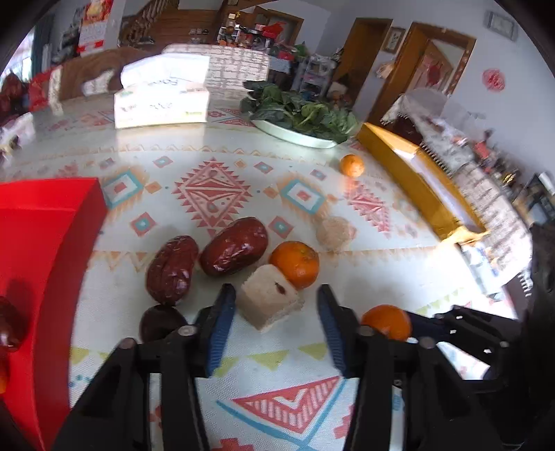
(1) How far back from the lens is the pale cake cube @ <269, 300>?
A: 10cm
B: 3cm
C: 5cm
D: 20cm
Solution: A
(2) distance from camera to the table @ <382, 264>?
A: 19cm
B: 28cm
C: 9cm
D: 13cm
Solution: A
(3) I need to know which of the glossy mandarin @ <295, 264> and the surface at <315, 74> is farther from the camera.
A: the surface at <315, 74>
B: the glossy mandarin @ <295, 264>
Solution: A
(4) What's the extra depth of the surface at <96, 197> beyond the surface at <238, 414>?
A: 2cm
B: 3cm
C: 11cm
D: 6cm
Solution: B
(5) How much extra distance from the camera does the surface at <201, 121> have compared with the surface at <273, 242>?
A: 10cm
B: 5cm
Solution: A
